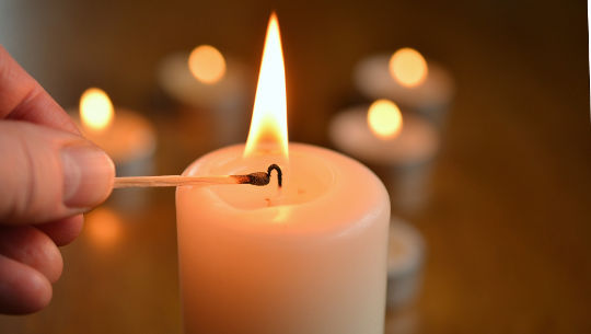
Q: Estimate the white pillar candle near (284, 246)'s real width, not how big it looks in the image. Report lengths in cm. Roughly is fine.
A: Something like 6 centimetres.
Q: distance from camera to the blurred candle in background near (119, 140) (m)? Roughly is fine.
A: The depth is 0.42 metres.
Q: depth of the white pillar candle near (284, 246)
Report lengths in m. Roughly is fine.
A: Depth: 0.28 metres.
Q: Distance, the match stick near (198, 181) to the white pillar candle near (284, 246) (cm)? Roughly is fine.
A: Estimated: 3 centimetres.
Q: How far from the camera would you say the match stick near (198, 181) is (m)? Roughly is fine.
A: Close to 0.28 metres.
